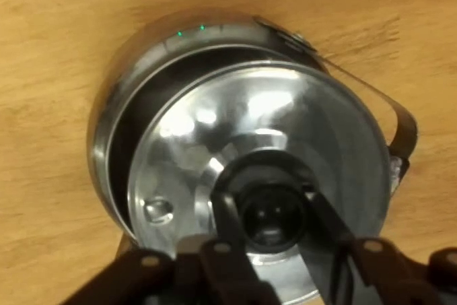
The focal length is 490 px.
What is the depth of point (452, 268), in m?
0.118
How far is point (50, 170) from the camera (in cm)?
26.6
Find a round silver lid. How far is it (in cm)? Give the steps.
Location: (266, 105)
Endpoints: (131, 165), (384, 142)
Span in pixels = sqrt((384 - 131)^2 + (165 - 142)^2) = 254 px
Physical span: about 9.2 cm
Depth = focal length * physical span / span in pixels = 490 * 9.2 / 254 = 17.7 cm
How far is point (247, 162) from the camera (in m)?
0.170
